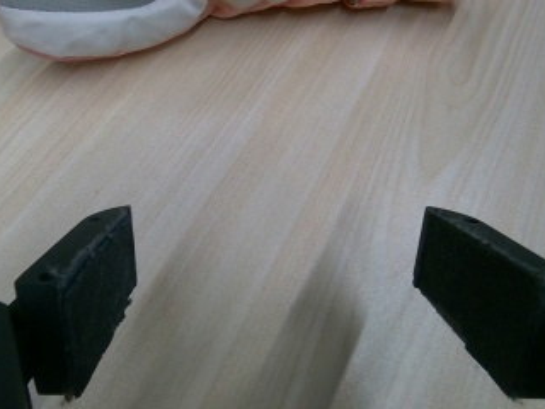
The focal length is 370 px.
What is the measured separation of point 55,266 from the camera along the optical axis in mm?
61

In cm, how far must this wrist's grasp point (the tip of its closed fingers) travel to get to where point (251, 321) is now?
3.0

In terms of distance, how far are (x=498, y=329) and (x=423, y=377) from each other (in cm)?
5.5

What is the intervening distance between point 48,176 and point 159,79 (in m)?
0.057

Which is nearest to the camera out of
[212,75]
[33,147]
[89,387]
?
[89,387]

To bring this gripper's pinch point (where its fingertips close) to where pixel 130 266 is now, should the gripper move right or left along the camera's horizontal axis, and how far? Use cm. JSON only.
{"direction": "left", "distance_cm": 3.5}

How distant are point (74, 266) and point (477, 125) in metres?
0.163

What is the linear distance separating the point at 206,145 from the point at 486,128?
117mm

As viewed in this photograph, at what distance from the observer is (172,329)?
4.35 inches

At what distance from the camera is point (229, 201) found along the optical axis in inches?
5.11

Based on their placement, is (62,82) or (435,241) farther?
(62,82)

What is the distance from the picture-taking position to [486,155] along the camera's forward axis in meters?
0.156

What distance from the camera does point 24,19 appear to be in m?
0.110

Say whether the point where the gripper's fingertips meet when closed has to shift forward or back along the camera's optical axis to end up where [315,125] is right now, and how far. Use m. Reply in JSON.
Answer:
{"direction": "forward", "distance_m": 0.035}

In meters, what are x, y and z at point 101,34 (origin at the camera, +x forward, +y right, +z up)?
(0.122, -0.059, 0.058)

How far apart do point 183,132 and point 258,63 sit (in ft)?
0.151

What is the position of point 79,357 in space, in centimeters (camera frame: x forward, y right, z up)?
(6.4, -3.5, -2.7)

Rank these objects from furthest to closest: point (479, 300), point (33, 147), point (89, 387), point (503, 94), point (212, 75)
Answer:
1. point (503, 94)
2. point (212, 75)
3. point (33, 147)
4. point (89, 387)
5. point (479, 300)

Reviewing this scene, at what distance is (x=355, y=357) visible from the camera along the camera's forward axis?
117 millimetres

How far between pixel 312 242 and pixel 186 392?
6.1 centimetres

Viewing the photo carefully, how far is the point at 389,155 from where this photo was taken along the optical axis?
0.148m

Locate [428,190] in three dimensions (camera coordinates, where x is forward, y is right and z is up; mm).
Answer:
(145, 59, 5)

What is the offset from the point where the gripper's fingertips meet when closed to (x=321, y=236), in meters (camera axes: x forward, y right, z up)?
(0.017, 0.016, -0.003)

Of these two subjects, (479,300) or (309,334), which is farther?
(309,334)

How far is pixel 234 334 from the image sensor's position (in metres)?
0.113

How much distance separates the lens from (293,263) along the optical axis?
0.411 ft
